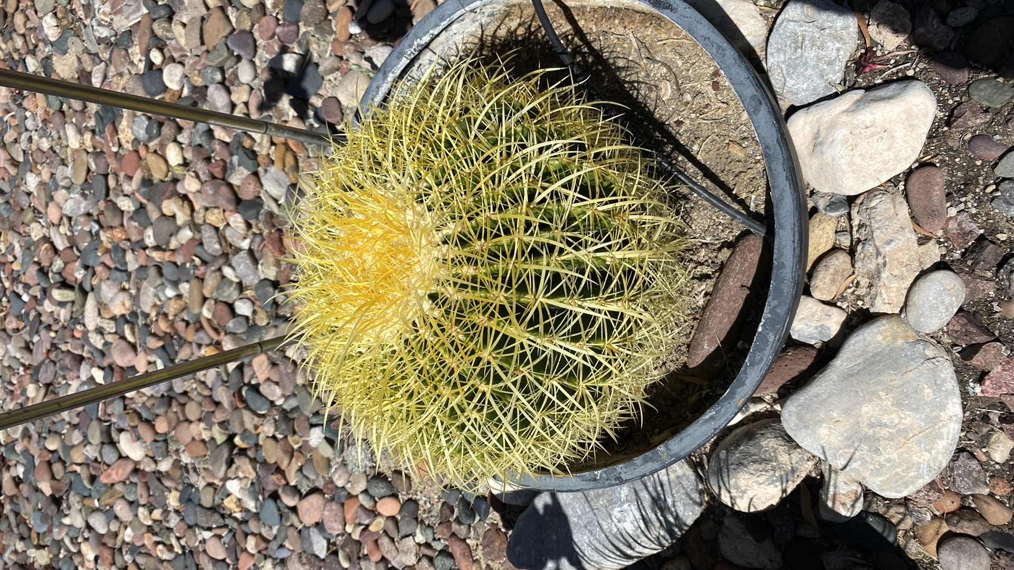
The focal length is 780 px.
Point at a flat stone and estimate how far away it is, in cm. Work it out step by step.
Position in the image: (881, 409)
Opposite edges: (808, 449), (952, 368)
Span in the image = sqrt((952 - 808)^2 + (449 - 368)^2) = 165 px
Real span: about 12.4 cm
Distance = focal length * real span / span in the image = 780 * 12.4 / 165 = 58.6 cm
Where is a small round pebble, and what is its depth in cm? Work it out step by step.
Position in the image: (934, 300)
Opposite edges: (912, 326), (956, 274)
Span in the image = sqrt((956 - 912)^2 + (326 - 274)^2) = 68 px
Real span: about 5.1 cm
Distance = focal length * real span / span in the image = 780 * 5.1 / 68 = 58.5 cm
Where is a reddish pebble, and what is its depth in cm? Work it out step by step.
Position in the image: (725, 307)
Opposite edges: (698, 370), (754, 235)
Span in the image = sqrt((754 - 698)^2 + (370 - 235)^2) = 146 px
Real span: about 11.3 cm
Distance = focal length * real span / span in the image = 780 * 11.3 / 146 = 60.4 cm
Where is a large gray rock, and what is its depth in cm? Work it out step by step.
Position in the image: (607, 522)
Opposite edges: (507, 551), (702, 496)
Span in the image = sqrt((702 - 507)^2 + (551 - 496)^2) = 203 px
Real span: about 18.3 cm
Distance = focal length * real span / span in the image = 780 * 18.3 / 203 = 70.3 cm
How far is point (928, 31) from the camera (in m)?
0.582
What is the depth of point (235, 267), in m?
0.928
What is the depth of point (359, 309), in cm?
48.7
